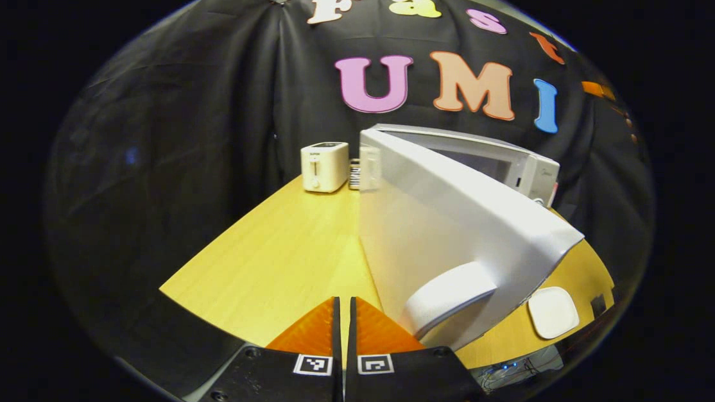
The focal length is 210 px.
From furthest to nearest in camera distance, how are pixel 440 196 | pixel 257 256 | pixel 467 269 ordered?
pixel 257 256
pixel 440 196
pixel 467 269

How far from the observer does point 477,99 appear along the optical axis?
58.2 centimetres

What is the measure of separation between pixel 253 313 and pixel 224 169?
560 millimetres

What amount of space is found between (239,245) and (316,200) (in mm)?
277

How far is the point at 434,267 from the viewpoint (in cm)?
13.2

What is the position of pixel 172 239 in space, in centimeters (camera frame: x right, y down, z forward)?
(-53.2, 11.4, 40.0)

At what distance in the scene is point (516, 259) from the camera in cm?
6.6

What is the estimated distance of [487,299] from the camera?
79 millimetres

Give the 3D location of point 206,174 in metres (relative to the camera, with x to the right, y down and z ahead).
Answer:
(-0.473, -0.105, 0.519)

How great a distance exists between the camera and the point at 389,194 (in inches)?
8.73

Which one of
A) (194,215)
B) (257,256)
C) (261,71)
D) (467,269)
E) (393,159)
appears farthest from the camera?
(261,71)

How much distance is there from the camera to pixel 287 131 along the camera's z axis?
2.618ft

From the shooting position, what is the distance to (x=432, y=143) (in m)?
0.315

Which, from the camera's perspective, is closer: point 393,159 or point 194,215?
point 393,159

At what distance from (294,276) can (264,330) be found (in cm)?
12.1

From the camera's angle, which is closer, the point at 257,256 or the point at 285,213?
the point at 257,256

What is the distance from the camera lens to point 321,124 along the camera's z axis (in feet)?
2.565

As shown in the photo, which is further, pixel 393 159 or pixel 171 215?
pixel 171 215

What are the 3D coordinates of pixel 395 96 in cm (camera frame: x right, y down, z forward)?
(14.5, -44.8, 67.1)

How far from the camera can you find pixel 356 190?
664 mm

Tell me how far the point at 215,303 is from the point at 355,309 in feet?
0.879

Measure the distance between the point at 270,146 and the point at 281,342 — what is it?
0.879 m

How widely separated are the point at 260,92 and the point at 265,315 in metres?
0.860
